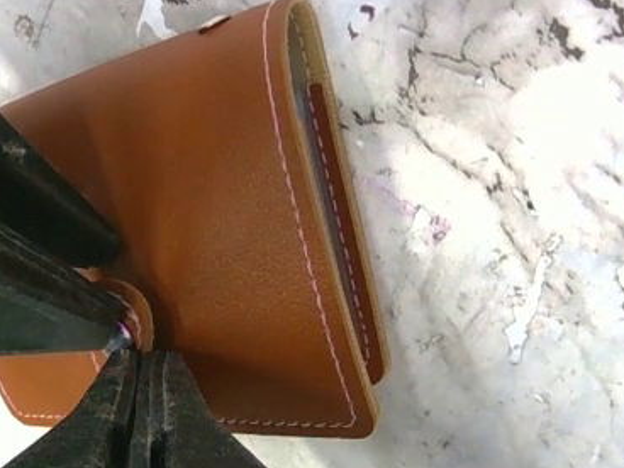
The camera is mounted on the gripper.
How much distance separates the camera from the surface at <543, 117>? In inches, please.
Roughly 4.8 inches.
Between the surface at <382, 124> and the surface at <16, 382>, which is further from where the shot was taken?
The surface at <16, 382>.
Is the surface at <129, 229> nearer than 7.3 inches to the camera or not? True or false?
True.
